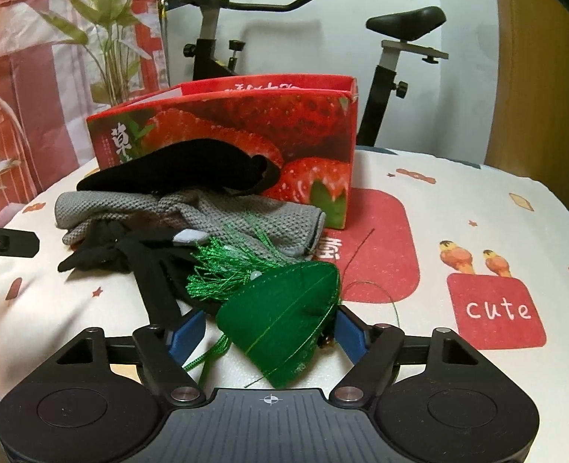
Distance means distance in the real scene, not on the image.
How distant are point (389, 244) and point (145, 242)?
0.692 ft

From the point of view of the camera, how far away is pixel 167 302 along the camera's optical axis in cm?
17.0

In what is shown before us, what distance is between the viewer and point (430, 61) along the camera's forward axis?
612mm

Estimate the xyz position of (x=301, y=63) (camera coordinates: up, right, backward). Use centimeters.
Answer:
(66.5, 7.3, -95.6)

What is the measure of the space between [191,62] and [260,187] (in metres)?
1.139

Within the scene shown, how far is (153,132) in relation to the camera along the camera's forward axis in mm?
243

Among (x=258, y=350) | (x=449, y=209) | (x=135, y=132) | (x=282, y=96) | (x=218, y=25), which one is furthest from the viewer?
(x=218, y=25)

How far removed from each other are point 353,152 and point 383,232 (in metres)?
0.086

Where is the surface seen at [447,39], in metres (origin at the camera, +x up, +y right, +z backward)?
(0.674, 0.579, -0.665)

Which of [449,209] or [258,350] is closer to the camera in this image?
[258,350]

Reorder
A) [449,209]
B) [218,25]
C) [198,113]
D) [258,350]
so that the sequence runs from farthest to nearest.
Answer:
[218,25] > [449,209] > [198,113] > [258,350]

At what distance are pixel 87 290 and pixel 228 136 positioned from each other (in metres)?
0.188

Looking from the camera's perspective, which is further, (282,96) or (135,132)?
(135,132)

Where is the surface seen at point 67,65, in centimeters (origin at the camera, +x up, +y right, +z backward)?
(37.0, -45.8, -37.5)

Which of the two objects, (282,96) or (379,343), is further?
(282,96)

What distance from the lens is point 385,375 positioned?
71mm

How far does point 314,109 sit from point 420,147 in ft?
3.344

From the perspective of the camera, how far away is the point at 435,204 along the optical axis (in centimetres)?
29.5

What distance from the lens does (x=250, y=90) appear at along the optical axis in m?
0.205

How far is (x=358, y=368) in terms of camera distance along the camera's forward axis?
2.86 inches

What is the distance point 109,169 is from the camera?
0.240 meters

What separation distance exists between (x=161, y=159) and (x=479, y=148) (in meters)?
0.680

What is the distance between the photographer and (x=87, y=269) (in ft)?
0.721
